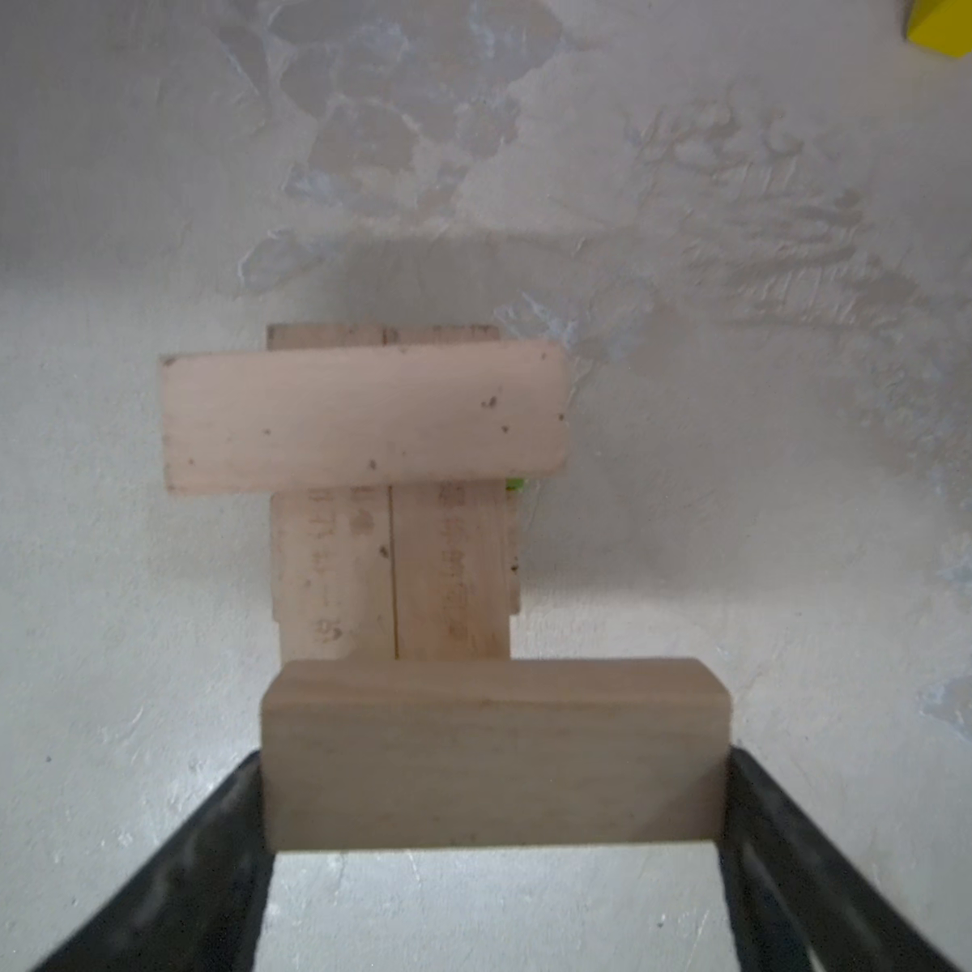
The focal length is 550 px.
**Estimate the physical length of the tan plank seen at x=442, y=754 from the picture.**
7.4 cm

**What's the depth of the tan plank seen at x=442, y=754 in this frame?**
8.6 cm

